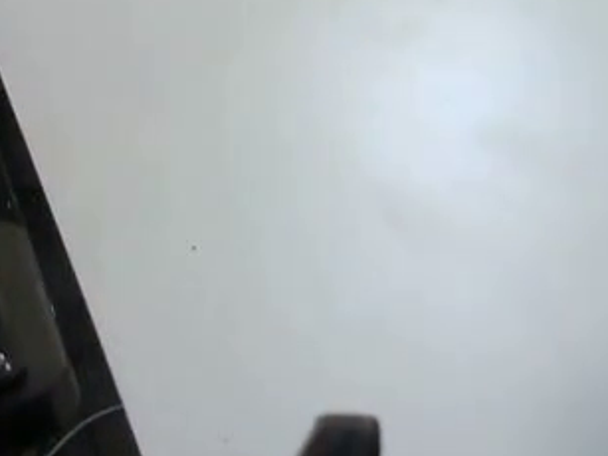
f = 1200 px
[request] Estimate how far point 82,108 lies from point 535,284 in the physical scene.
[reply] roughly 26.6 centimetres
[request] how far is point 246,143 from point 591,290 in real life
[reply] roughly 19.7 centimetres
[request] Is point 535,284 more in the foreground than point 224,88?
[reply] yes
